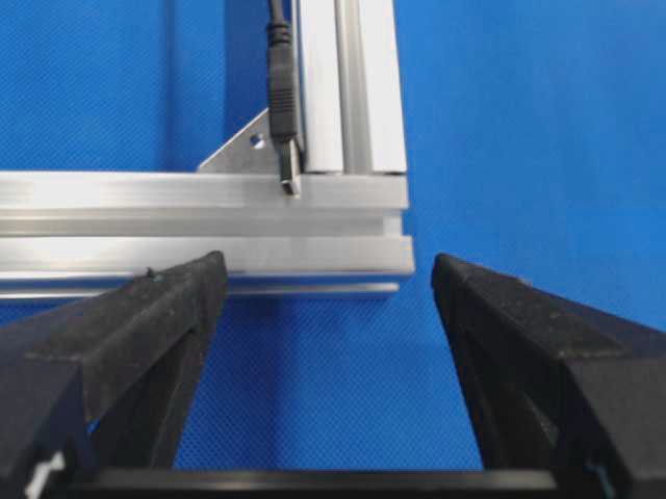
<question>Point (54,206) and point (507,393): which of them is farther from the lens?</question>
<answer>Point (54,206)</answer>
<question>Is it the case that point (45,158) lies farther from the camera than point (516,34)? Write 1 for yes and 0 for no.</question>
<answer>0</answer>
<question>Looking at this photo, is point (599,101) or the triangular silver corner bracket @ (242,147) farther from where the picture was taken?</question>
<answer>Point (599,101)</answer>
<question>For this image, determine the depth of point (173,128). [m]</question>
<answer>0.218 m</answer>
<question>Estimate the distance from the camera to point (157,145). [m]</question>
<answer>0.215 m</answer>
